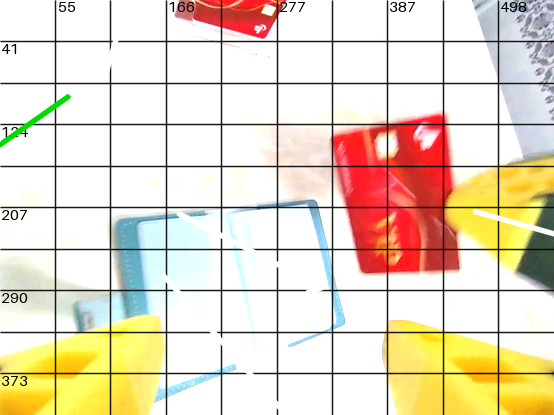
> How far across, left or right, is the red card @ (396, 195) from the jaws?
Roughly 6.1 cm to the right for the red card @ (396, 195).
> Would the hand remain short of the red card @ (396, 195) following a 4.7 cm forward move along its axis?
yes
